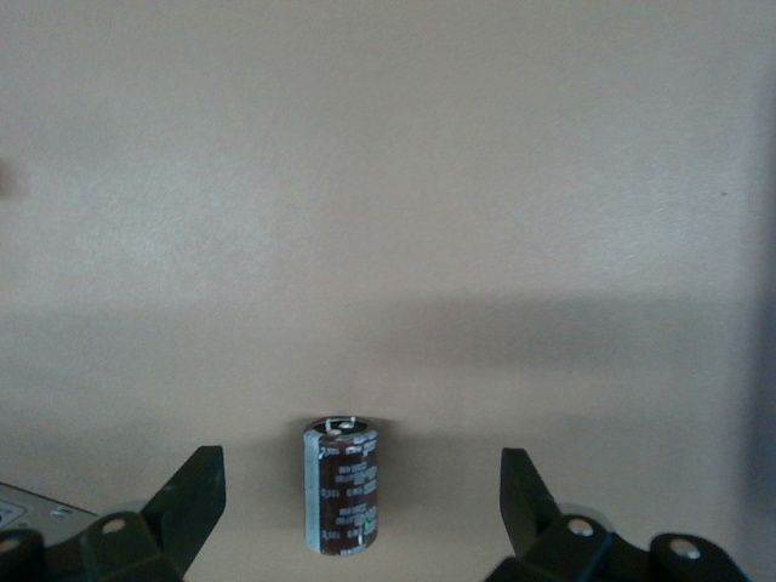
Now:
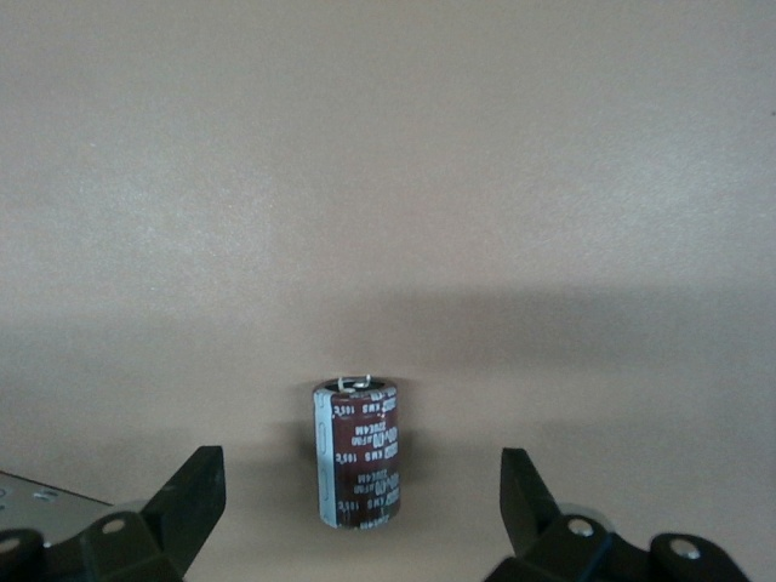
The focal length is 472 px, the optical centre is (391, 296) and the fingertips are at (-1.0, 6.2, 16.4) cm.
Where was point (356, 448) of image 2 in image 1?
[339, 484]
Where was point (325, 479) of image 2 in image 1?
[311, 510]
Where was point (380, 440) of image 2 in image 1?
[360, 478]
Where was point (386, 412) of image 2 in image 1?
[367, 453]
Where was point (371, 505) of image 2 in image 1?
[351, 534]
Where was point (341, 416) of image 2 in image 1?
[327, 457]
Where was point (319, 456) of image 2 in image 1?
[307, 489]
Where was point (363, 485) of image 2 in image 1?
[344, 517]
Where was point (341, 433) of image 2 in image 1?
[326, 472]
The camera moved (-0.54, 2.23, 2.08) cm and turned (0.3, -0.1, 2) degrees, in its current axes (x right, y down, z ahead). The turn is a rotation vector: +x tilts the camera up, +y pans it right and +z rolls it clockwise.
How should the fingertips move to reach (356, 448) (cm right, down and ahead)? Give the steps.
Match in image 1: (339, 484)
Lens distortion: small
Without the rotation = (339, 484) rotated by (-0.3, 0.1, -2) degrees = (346, 489)
Disparity in y = 489 - 448 = 41 px
Pixels from centre = 489 - 296 = 193 px
Depth = (focal length * move down - pixels from centre * move ahead) / disparity = (472 * 2.23 - 193 * 2.08) / 41 = (1052.56 - 401.44) / 41 = 651.12 / 41 = 15.9 cm
Right of the camera = (x - centre x) * depth / focal length = (356 - 391) * 15.9 / 472 = -1.2 cm
Down from the camera = (y - centre y) * depth / focal length = (448 - 296) * 15.9 / 472 = 5.1 cm
Offset = (right, down, depth) - fingertips = (-1.2, 5.1, 15.9) - (-1.0, 6.2, 16.4) = (-0.2, -1.1, -0.5) cm
Between the fingers? maybe
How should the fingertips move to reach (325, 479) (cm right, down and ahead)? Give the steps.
Match in image 1: (311, 510)
Lens distortion: small
Without the rotation = (311, 510) rotated by (-0.3, 0.1, -2) degrees = (319, 516)
Disparity in y = 516 - 479 = 37 px
Pixels from centre = 516 - 296 = 220 px
Depth = (focal length * move down - pixels from centre * move ahead) / disparity = (472 * 2.23 - 220 * 2.08) / 37 = (1052.56 - 457.6) / 37 = 594.96 / 37 = 16.1 cm
Right of the camera = (x - centre x) * depth / focal length = (325 - 391) * 16.1 / 472 = -2.3 cm
Down from the camera = (y - centre y) * depth / focal length = (479 - 296) * 16.1 / 472 = 6.2 cm
Offset = (right, down, depth) - fingertips = (-2.3, 6.2, 16.1) - (-1.0, 6.2, 16.4) = (-1.3, 0.0, -0.3) cm
Between the fingers? yes
